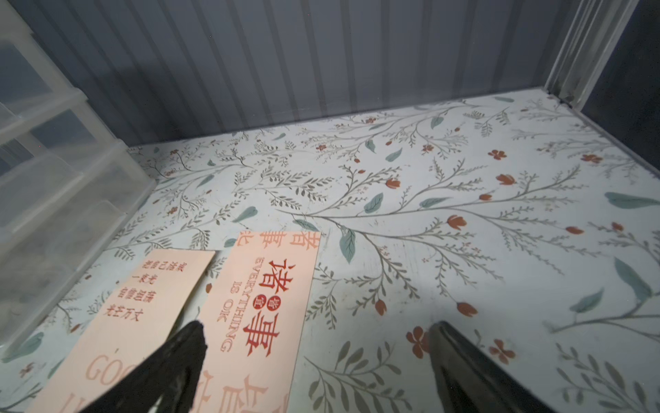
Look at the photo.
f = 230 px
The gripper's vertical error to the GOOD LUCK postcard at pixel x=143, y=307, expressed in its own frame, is 86 mm down.
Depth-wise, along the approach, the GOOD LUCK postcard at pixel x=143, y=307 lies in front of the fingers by 86 mm.
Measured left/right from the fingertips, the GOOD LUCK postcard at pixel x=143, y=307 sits 163 mm left.
